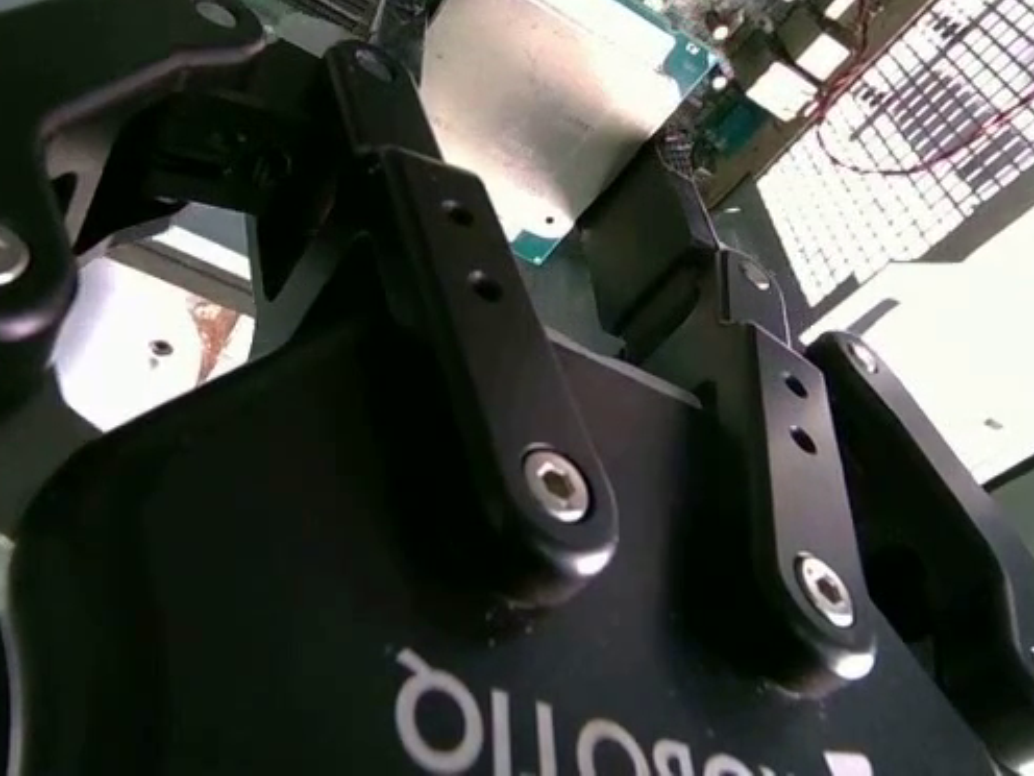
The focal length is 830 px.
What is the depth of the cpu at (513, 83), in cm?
15.4
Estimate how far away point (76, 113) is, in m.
0.08
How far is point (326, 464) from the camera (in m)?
0.07
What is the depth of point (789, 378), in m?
0.10
